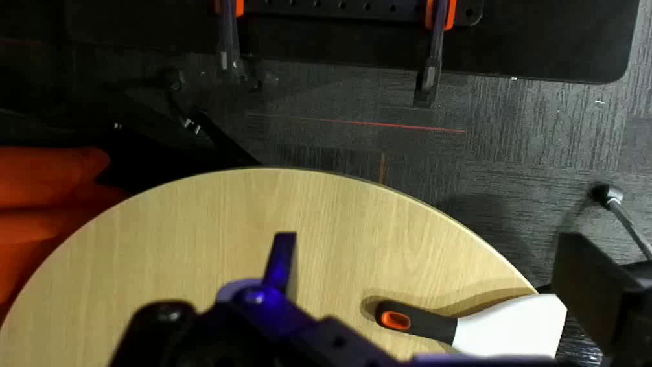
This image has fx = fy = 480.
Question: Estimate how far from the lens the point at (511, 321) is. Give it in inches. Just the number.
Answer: 22.6

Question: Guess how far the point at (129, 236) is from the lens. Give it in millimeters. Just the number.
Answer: 637

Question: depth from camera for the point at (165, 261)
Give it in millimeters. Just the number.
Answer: 639

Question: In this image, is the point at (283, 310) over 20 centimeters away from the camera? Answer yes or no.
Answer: No

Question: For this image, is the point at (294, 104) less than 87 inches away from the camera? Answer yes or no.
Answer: Yes

